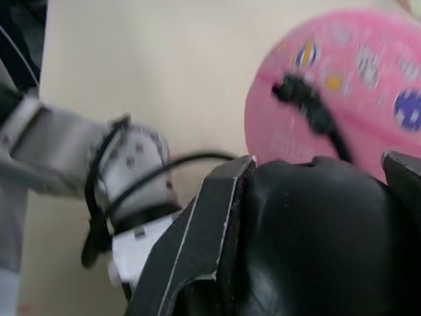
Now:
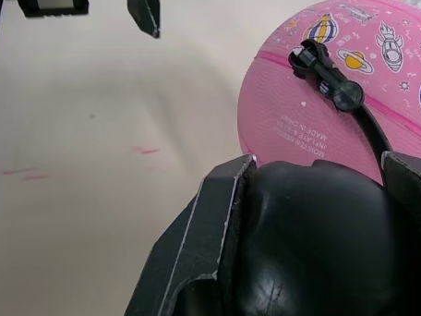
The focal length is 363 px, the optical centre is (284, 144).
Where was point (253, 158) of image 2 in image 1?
on the gripper
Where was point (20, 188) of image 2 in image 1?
[73, 201]
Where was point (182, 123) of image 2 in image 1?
[203, 132]
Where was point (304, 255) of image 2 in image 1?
on the gripper
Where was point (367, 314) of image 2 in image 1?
on the gripper
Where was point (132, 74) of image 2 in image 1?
[158, 88]
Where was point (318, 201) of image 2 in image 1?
on the gripper
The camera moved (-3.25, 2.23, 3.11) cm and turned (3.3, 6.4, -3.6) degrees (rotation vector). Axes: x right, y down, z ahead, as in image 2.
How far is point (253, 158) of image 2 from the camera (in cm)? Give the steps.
Match in image 1: it moves with the camera, so can't triangulate
Depth ~ 9.5 cm
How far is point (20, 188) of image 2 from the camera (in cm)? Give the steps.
Match in image 1: (73, 201)
Lens distortion: too large to triangulate
Depth ~ 25.8 cm
